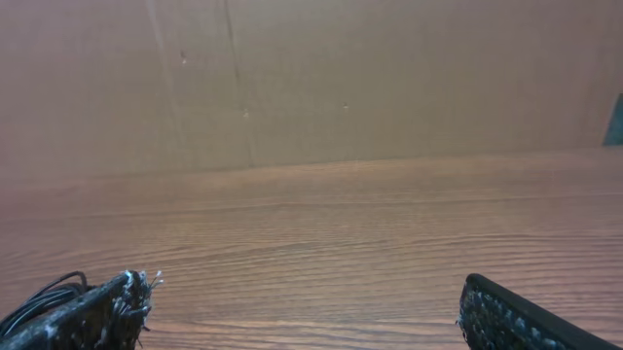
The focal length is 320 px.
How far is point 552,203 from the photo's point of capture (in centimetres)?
43.2

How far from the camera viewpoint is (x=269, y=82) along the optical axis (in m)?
0.583

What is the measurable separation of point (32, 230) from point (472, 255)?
2.154ft

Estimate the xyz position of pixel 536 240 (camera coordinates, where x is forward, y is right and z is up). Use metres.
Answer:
(0.367, 0.268, -0.079)

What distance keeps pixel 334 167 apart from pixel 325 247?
0.787 ft

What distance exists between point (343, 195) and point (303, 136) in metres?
0.168

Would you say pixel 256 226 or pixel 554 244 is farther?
pixel 256 226

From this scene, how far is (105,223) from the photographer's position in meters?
0.509

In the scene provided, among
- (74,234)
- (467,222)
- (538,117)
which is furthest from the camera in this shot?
(538,117)

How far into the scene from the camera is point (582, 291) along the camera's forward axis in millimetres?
298

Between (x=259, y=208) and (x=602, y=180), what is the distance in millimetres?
523

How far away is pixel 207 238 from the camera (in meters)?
0.442

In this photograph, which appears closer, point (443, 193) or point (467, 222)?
point (467, 222)

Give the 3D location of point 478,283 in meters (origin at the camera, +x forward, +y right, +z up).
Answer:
(0.088, 0.048, -0.031)

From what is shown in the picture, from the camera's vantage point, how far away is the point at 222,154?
0.651 m

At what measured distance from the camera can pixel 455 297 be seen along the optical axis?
30.7cm

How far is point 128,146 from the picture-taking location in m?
0.661

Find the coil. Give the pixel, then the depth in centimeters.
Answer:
[44, 297], 35.0 centimeters
